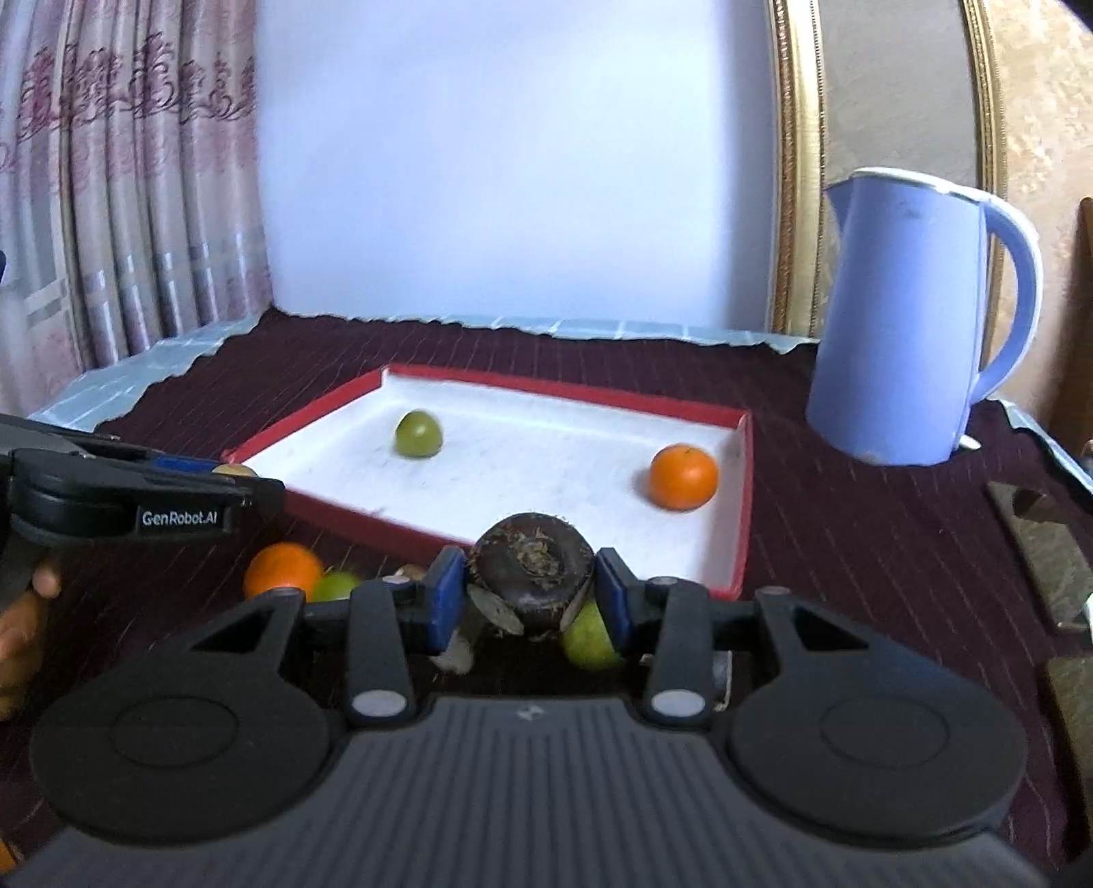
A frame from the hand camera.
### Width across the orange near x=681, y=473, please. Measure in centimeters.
Approximately 4.2 cm.

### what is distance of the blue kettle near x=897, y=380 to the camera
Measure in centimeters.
About 31.2 cm.

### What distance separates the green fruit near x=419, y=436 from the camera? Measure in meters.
Roughly 0.355 m.

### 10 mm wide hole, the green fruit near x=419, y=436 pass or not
No

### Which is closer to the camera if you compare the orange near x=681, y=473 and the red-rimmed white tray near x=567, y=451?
The orange is nearer the lens.

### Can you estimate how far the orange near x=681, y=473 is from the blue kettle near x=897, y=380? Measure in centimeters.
Looks like 20.3 cm.

